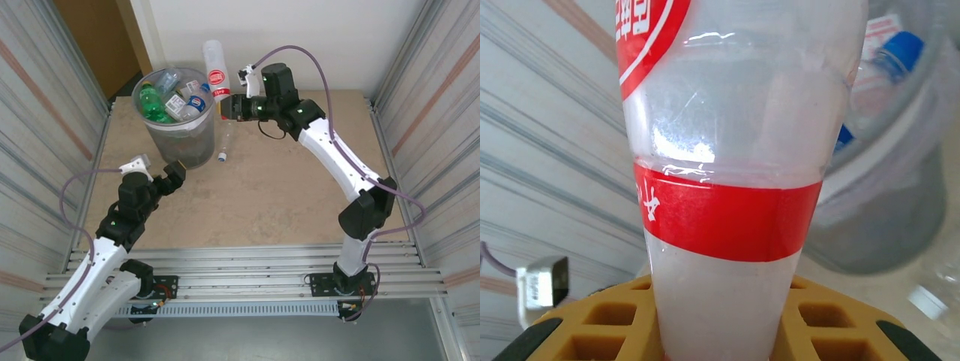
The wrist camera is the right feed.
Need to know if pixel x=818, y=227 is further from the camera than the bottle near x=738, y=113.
Yes.
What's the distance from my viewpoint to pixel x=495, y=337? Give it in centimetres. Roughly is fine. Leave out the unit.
64
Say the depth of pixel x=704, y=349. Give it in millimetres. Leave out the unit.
60
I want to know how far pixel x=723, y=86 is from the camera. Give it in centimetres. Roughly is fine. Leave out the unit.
5
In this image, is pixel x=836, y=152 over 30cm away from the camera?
No.
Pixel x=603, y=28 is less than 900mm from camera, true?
Yes.
